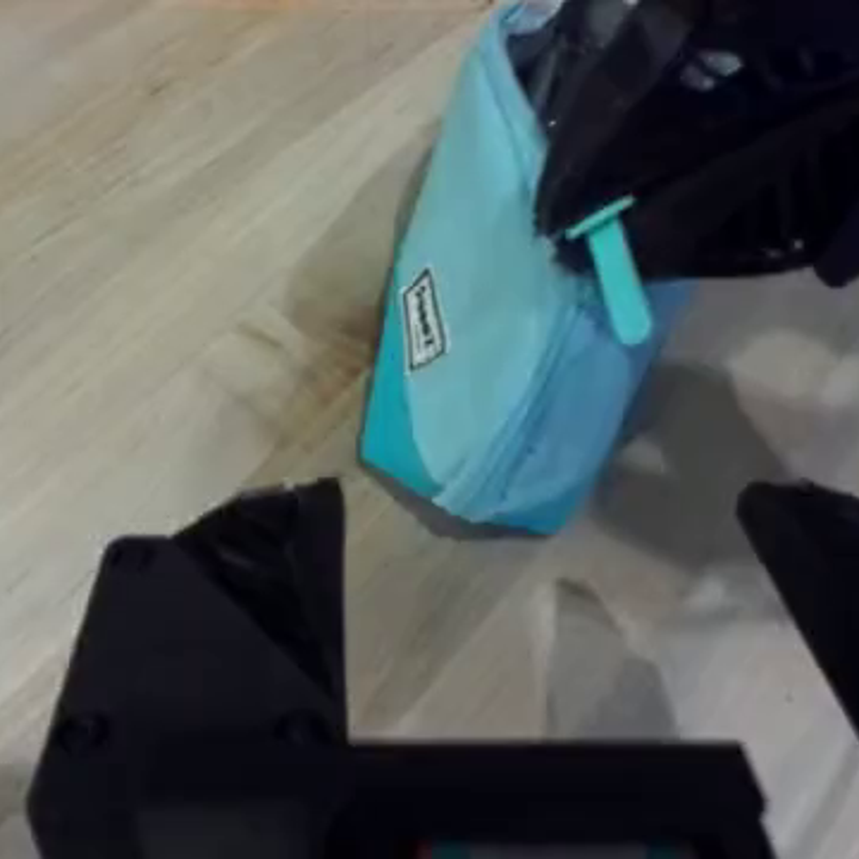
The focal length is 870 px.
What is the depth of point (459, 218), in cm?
27.7
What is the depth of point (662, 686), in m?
0.30
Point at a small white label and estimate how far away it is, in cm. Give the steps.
Position in the image: (421, 301)
Opposite edges: (417, 278), (429, 361)
Size in the image = √((429 - 417)² + (361 - 278)²) = 84 px
Real size ≈ 3.0 cm
Depth = focal length · real size / size in the image = 870 · 3.0 / 84 = 31.1 cm
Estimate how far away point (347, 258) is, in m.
0.34
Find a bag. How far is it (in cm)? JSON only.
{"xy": [507, 378], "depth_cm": 25.5}
